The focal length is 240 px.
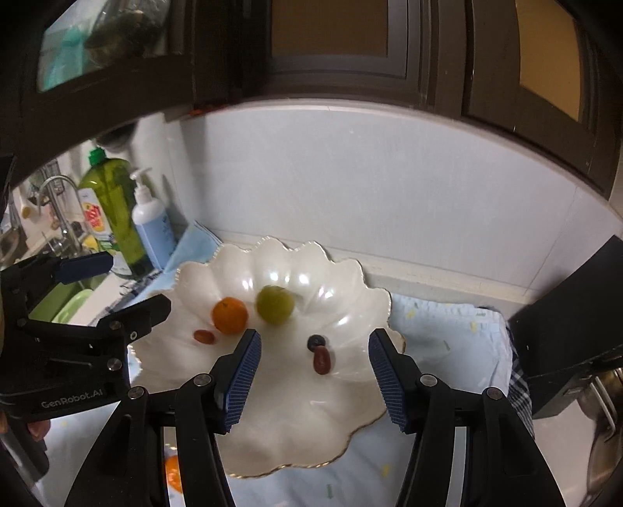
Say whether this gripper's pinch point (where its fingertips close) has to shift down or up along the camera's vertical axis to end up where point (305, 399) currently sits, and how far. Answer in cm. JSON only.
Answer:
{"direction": "down", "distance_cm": 9.9}

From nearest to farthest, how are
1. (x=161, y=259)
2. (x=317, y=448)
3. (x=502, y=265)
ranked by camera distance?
(x=317, y=448), (x=502, y=265), (x=161, y=259)

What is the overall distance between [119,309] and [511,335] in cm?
61.0

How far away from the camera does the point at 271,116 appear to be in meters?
0.234

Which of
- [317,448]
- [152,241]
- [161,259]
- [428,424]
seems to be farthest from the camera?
[161,259]

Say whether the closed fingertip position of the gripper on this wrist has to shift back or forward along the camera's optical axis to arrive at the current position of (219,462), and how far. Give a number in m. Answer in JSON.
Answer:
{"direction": "back", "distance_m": 0.084}

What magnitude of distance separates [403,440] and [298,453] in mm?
114

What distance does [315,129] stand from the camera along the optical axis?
235 mm

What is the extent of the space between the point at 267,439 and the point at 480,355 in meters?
0.267

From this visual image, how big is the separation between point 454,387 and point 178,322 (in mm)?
348

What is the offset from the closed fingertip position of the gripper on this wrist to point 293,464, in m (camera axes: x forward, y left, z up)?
(0.002, 0.017, -0.106)

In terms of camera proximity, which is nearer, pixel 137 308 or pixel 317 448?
pixel 137 308

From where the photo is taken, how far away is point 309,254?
0.322 meters

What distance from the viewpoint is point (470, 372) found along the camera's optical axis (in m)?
0.232

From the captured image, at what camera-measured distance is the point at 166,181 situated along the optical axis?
0.330m

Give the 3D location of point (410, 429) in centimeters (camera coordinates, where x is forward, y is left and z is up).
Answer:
(6.3, -3.2, -5.4)

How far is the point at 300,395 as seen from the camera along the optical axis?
22.6 cm

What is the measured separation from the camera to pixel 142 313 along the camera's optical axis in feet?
0.352

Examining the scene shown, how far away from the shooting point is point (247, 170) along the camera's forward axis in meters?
0.289

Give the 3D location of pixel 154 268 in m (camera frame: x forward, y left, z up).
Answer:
(0.372, 0.296, 0.000)

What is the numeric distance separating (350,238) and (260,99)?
0.771ft

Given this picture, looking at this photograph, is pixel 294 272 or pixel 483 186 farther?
pixel 294 272

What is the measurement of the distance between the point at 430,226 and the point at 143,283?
17.89 inches

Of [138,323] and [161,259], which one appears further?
[161,259]

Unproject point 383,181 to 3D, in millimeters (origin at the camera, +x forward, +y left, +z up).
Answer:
(254, -78, 99)

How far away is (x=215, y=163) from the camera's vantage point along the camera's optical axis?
292 millimetres

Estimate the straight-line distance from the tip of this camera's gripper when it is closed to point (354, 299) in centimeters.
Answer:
15.9
